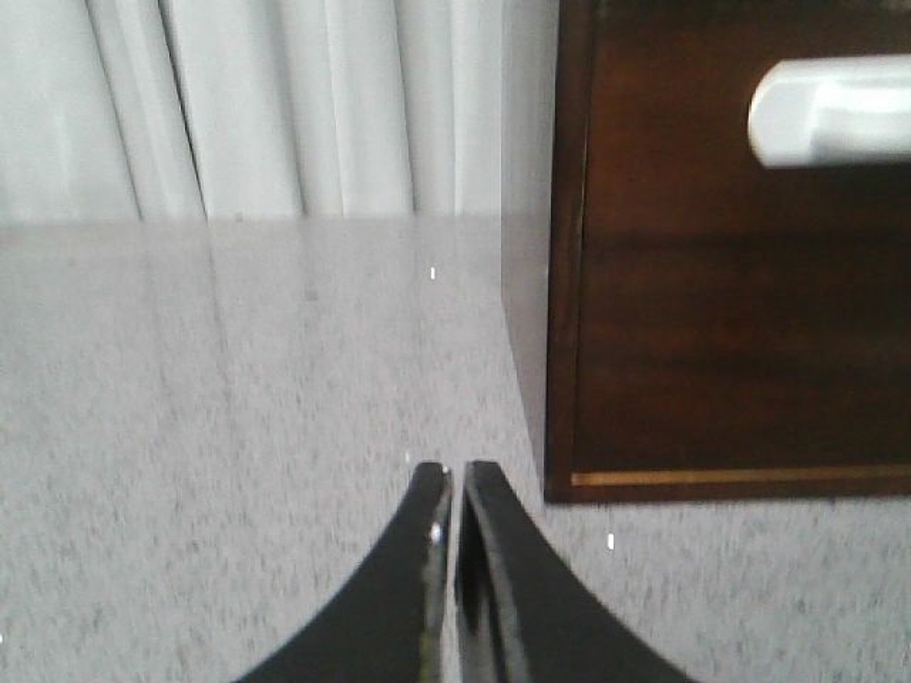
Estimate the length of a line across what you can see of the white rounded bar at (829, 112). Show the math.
Physical size ≈ 3.6 cm
Edge pixels: (827, 58), (832, 164)
Apparent size = sqrt((832 - 827)^2 + (164 - 58)^2) = 106 px
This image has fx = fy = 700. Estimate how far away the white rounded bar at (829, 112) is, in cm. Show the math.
Depth = focal length * physical size / apparent size = 700 * 3.6 / 106 = 23.8 cm
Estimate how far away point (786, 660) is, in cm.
23.8
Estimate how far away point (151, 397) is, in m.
0.43
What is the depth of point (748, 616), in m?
0.26
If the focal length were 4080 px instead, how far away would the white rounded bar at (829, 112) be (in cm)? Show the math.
Depth = focal length * physical size / apparent size = 4080 * 3.6 / 106 = 138.6 cm
